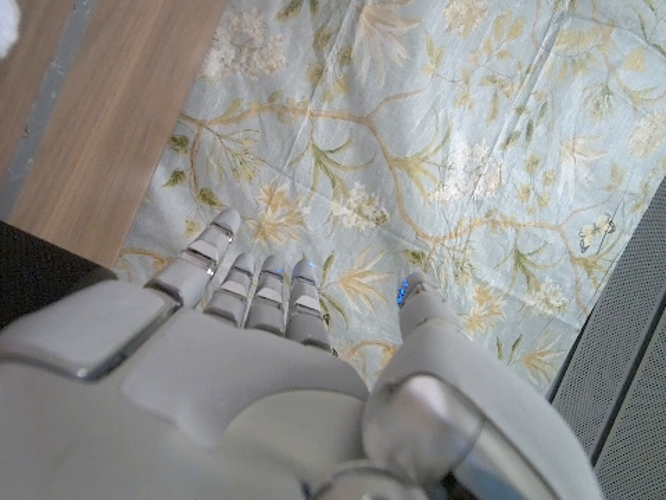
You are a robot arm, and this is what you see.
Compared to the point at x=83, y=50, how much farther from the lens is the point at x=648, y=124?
With the point at x=83, y=50 set to zero depth, the point at x=648, y=124 sits at 454 millimeters.
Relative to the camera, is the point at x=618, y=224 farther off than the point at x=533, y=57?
Yes.
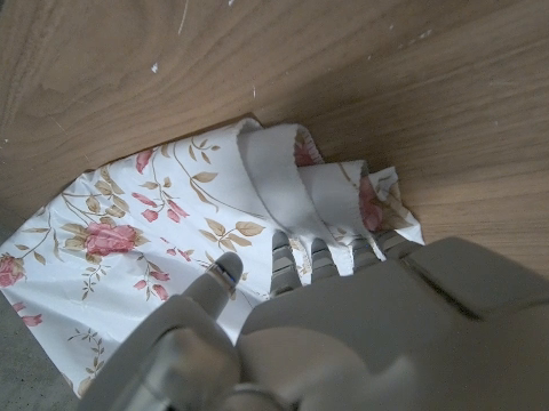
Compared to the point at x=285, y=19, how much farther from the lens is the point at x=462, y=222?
With the point at x=285, y=19 set to zero depth, the point at x=462, y=222 sits at 45 millimeters.
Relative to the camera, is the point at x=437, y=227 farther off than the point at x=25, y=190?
No.
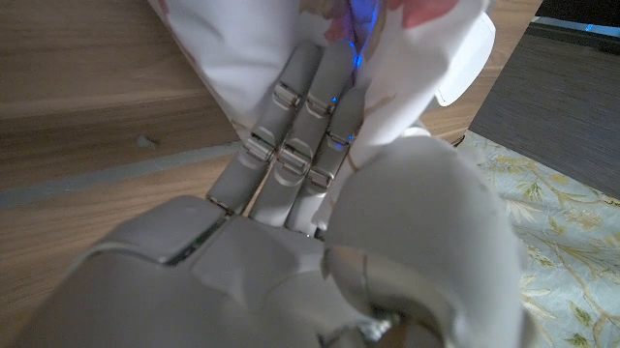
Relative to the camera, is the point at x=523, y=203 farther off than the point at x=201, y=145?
Yes.
